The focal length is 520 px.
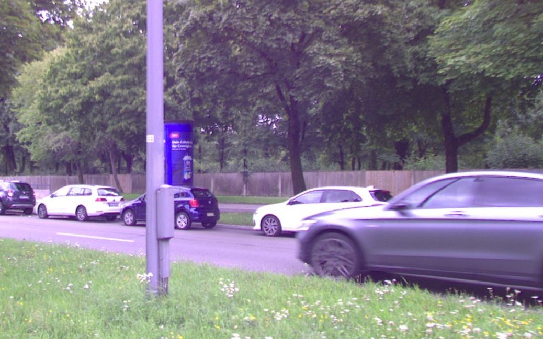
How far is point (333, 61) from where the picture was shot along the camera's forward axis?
47.5ft

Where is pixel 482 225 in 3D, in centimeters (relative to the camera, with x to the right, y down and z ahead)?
(242, 65, 672)

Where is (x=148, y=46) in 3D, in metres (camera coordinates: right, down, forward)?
(-1.14, -1.11, 4.74)

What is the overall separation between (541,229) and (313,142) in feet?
118

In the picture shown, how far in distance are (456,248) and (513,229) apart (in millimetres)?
635

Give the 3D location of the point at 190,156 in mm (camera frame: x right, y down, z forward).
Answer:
(-3434, -539, 21793)

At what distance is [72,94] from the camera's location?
25663mm

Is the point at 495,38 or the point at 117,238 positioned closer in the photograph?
the point at 117,238

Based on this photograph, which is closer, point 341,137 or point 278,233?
point 278,233

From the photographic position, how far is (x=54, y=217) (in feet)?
68.2

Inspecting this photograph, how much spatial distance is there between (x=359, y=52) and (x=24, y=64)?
396 inches

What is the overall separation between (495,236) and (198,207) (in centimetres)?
1151

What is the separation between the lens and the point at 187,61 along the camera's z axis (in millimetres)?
16539

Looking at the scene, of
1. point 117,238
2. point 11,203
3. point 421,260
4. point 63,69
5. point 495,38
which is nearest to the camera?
point 421,260

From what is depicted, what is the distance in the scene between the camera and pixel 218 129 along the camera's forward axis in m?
33.0

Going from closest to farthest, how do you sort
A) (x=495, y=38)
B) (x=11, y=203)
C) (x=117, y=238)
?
1. (x=117, y=238)
2. (x=495, y=38)
3. (x=11, y=203)

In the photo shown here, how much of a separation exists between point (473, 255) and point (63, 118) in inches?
969

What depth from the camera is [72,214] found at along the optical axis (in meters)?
20.1

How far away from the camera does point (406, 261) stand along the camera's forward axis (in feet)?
23.3

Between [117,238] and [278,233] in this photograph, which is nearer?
[117,238]

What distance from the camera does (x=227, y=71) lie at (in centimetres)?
1582

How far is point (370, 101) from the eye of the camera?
21.5 m

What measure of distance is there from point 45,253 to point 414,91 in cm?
1626
